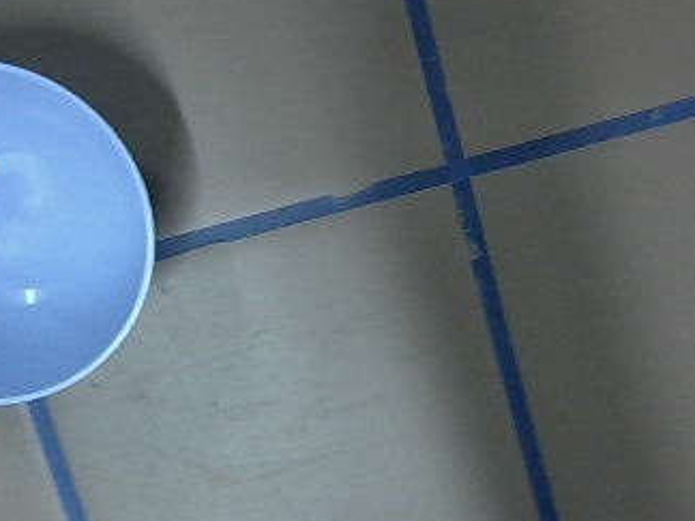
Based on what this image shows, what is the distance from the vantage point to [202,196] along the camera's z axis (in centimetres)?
49.4

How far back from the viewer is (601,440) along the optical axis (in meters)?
0.53

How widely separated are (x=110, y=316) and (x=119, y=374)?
0.226 feet

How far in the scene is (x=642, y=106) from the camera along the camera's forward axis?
49.7cm

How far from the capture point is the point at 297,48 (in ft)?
1.58

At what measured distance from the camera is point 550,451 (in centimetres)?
52.9

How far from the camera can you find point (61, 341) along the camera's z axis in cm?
46.6

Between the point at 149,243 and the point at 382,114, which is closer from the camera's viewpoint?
the point at 149,243

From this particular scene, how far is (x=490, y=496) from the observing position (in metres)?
0.53

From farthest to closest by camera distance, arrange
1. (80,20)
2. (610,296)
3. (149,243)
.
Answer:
(610,296), (80,20), (149,243)

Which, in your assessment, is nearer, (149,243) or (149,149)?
(149,243)

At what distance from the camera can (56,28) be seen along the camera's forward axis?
0.47 metres

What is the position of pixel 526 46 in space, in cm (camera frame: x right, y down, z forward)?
(8.8, -10.5, 48.8)

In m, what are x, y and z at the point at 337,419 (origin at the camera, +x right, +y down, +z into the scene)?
(-0.005, 0.082, 0.519)

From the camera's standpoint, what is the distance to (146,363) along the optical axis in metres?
0.51

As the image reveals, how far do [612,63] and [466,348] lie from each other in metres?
0.16

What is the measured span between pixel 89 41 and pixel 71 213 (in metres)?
0.08

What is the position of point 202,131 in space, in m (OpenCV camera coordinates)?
(-0.072, -0.064, 0.488)

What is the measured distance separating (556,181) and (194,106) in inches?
7.27

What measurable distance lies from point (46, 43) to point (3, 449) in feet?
0.68

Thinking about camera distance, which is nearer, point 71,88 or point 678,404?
point 71,88

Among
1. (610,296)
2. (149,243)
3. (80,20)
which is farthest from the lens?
(610,296)

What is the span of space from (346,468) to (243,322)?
0.10 m
